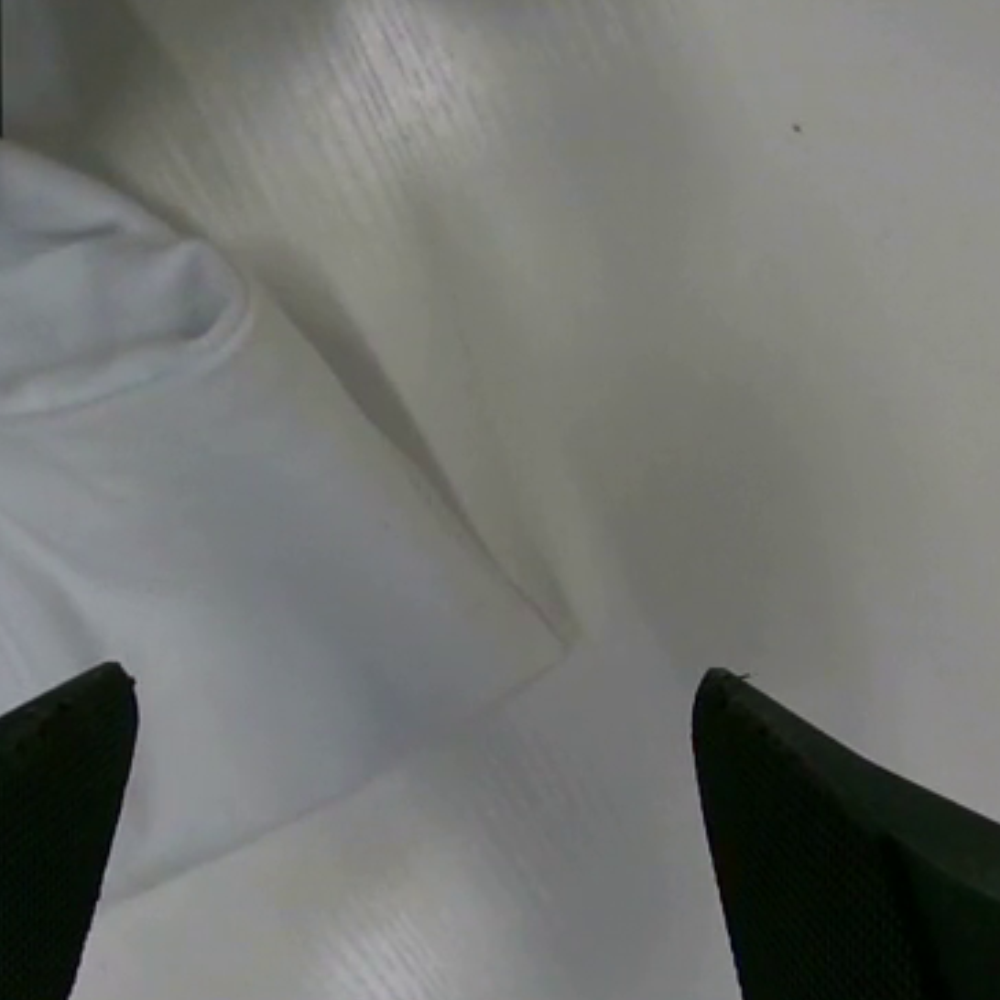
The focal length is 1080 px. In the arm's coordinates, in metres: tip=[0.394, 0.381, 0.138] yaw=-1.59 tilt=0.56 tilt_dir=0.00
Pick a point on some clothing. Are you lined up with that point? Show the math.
Clothing: at (103, 501)
Where the gripper would land: (437, 479)
Error right in the picture ≈ -0.075 m
Error up in the picture ≈ 0.001 m
Picture right, in the arm's axes = (cos(yaw), sin(yaw)) = (cos(-1.59), sin(-1.59)) = (-0.019, -1.000)
Picture up, in the arm's axes = (-sin(yaw), cos(yaw)) = (1.000, -0.019)
Move = error right × picture right + error up × picture up = -0.075 × (-0.019, -1.000) + 0.001 × (1.000, -0.019) = (0.002, 0.075) m
New position = tip + move = (0.394, 0.381) + (0.002, 0.075) = (0.396, 0.456) m
Length of the move = √(0.002² + 0.075²) = 0.075 m
Lined up (within 0.02 m)? 0.075 ≥ 0.02, so no
